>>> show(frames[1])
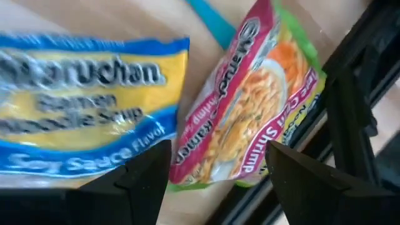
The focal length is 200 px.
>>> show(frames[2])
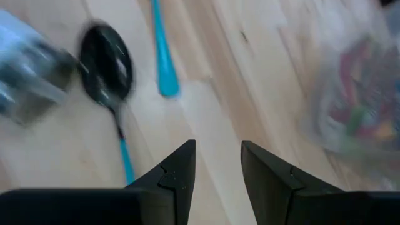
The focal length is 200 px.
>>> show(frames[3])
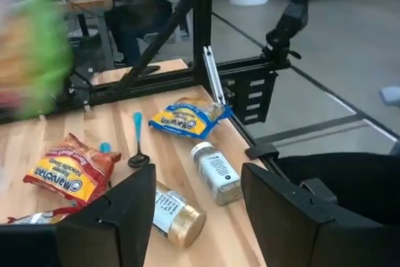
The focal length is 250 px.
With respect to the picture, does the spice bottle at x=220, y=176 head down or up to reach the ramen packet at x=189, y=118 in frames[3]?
Up.

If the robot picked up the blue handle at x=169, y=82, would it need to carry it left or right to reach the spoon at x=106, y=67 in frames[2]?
Left.

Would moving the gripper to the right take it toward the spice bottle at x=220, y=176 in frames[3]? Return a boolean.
True

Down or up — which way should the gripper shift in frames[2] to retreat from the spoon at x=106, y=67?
Down.

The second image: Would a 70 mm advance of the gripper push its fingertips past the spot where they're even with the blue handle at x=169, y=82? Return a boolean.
False

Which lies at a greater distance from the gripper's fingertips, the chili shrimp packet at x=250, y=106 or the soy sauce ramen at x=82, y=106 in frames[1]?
The soy sauce ramen.

